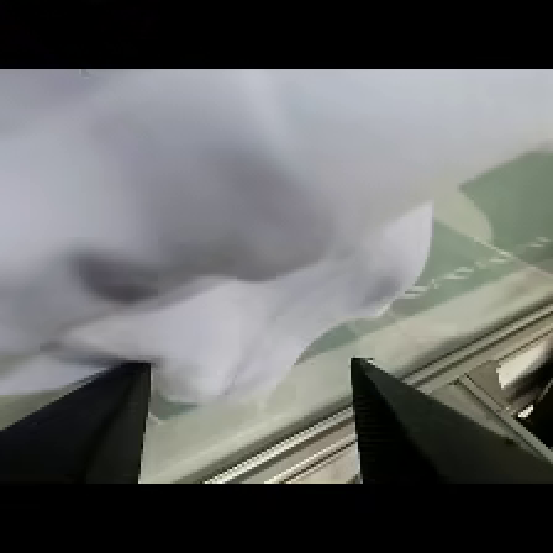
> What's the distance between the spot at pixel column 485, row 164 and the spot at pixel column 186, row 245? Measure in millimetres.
About 124 millimetres, straight-line.
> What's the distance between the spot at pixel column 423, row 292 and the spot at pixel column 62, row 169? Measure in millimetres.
About 181 millimetres, straight-line.
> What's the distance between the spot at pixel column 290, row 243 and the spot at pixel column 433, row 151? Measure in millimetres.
About 58 millimetres, straight-line.
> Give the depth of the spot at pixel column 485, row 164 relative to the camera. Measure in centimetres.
Roughly 21.8 centimetres.
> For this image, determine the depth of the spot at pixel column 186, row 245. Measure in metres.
Roughly 0.156 metres from the viewpoint.
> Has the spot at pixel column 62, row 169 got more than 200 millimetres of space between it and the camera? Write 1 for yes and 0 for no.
0
